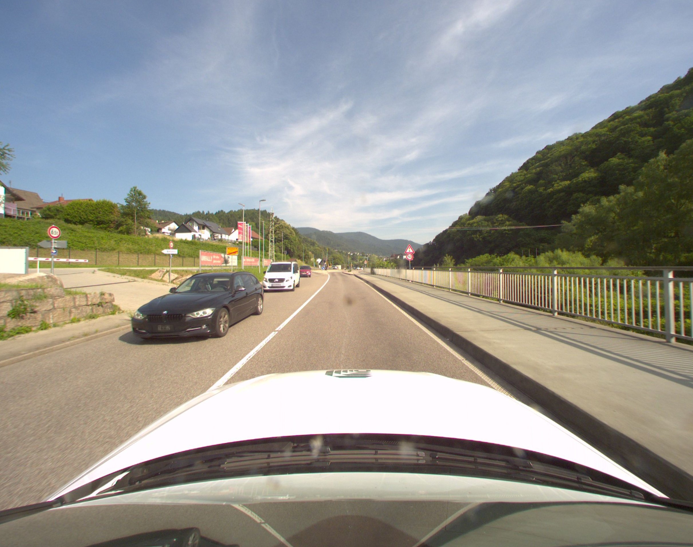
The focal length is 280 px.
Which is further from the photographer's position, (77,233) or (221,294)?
(77,233)

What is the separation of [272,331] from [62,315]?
551 centimetres

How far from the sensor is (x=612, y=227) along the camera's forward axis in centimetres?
6702

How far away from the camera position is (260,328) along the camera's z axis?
272 inches

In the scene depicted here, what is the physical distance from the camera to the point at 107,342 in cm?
589

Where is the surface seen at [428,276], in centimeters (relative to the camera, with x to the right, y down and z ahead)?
(514, 16, 1742)

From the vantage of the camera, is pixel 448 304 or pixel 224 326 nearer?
pixel 224 326

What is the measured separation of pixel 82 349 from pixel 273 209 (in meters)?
61.8

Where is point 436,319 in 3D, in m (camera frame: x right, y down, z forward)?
(2.19, 1.10, 6.82)

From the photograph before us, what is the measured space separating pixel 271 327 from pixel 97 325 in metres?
4.45

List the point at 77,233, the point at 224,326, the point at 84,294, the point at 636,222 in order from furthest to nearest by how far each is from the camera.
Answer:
1. the point at 636,222
2. the point at 77,233
3. the point at 84,294
4. the point at 224,326

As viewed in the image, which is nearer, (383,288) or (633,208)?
(383,288)

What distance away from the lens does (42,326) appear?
260 inches

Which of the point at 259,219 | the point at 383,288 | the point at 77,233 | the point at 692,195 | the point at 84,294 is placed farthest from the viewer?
the point at 692,195

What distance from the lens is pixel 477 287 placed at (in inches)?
435

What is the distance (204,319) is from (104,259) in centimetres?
4943

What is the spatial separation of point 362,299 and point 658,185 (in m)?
78.4

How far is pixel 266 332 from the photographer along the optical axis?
642cm

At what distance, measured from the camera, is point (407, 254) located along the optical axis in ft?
76.3

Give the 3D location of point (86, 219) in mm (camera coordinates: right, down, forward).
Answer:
(-54718, -11192, 57736)

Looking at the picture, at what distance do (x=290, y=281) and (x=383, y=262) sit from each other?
31623 millimetres

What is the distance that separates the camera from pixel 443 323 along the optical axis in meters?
6.25

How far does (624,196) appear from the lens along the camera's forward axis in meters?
62.8
